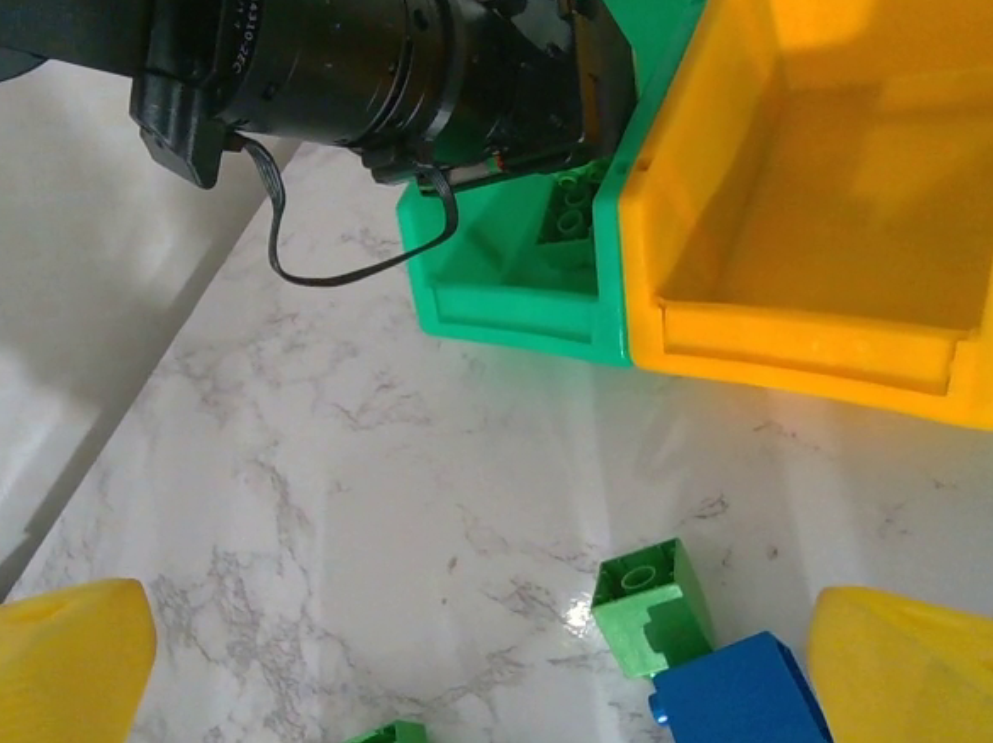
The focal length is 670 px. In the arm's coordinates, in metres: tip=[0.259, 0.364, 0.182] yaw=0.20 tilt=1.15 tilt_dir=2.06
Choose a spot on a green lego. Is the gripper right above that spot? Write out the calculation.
Green lego: pixel (656, 608)
Spot straight below the gripper: (742, 734)
Gap right in the picture: about -0.020 m
Gap up in the picture: about 0.038 m
Picture right, in the arm's axes = (cos(yaw), sin(yaw)) = (cos(0.20), sin(0.20)) = (0.980, 0.199)
Picture up, in the arm's axes = (-sin(yaw), cos(yaw)) = (-0.199, 0.980)
Move = gap right * picture right + gap up * picture up = -0.020 * (0.980, 0.199) + 0.038 * (-0.199, 0.980) = (-0.027, 0.033) m
New position = tip + move = (0.259, 0.364) + (-0.027, 0.033) = (0.232, 0.397) m
Distance to move = sqrt((-0.027)^2 + 0.033^2) = 0.043 m
Lined up (within 0.02 m)? 0.043 >= 0.02, so no
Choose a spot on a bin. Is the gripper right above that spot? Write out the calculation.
Bin: pixel (511, 314)
Spot straight below the gripper: (742, 734)
Gap right in the picture: about -0.062 m
Gap up in the picture: about 0.170 m
Picture right, in the arm's axes = (cos(yaw), sin(yaw)) = (cos(0.20), sin(0.20)) = (0.980, 0.199)
Picture up, in the arm's axes = (-sin(yaw), cos(yaw)) = (-0.199, 0.980)
Move = gap right * picture right + gap up * picture up = -0.062 * (0.980, 0.199) + 0.170 * (-0.199, 0.980) = (-0.095, 0.154) m
New position = tip + move = (0.259, 0.364) + (-0.095, 0.154) = (0.164, 0.518) m
Distance to move = sqrt((-0.095)^2 + 0.154^2) = 0.181 m
Lined up (within 0.02 m)? 0.181 >= 0.02, so no
